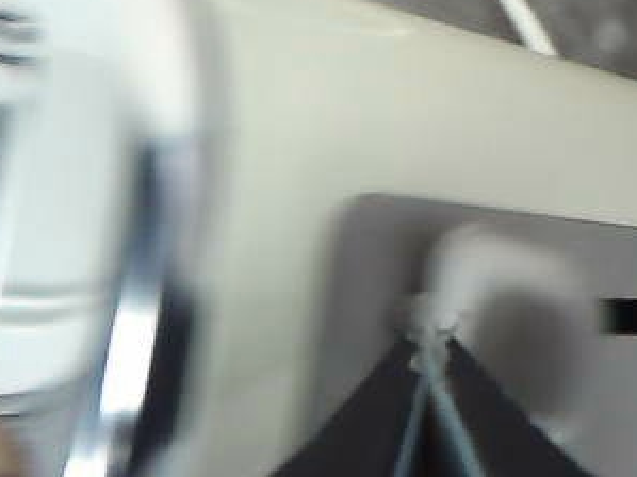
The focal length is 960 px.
Input: Is the distance from the camera to the point at x=593, y=203 greater than the distance to the point at x=263, y=439?
Output: yes
Input: The button at x=493, y=277 is how far from the camera?
Output: ~15.5 centimetres
Input: Which is farther from the spot the photo was taken from, the point at x=339, y=226 or the point at x=574, y=228?
Output: the point at x=574, y=228
Input: Along the viewing direction, how far away is the point at x=284, y=214?
Output: ~13.7 centimetres
